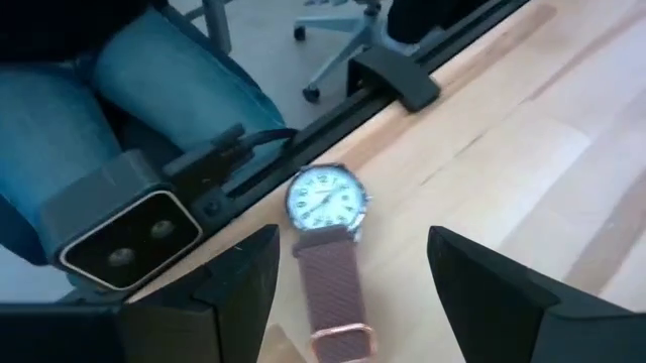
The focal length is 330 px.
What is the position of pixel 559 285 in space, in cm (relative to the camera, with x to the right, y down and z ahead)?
(4.8, 2.1, 6.6)

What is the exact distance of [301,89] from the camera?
882 millimetres

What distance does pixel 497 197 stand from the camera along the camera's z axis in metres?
0.174

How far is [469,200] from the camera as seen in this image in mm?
174

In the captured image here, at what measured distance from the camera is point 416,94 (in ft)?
0.674

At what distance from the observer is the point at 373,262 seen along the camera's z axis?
16.0 cm

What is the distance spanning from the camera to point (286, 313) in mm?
150

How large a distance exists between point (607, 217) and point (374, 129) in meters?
0.128

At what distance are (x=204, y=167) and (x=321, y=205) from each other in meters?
0.057

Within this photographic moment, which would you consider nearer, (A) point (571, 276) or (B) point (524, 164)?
(A) point (571, 276)

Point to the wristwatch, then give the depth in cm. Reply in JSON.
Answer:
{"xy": [325, 206], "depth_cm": 16.0}

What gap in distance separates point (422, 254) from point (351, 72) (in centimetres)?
13.8

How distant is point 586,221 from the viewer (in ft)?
0.538

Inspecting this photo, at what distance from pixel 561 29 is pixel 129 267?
313mm

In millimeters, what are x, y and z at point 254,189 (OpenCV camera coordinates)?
(-38, 3, 182)

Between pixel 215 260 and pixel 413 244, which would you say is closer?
pixel 215 260

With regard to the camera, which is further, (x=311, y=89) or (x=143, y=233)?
(x=311, y=89)

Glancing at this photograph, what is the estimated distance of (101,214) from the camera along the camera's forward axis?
0.121m
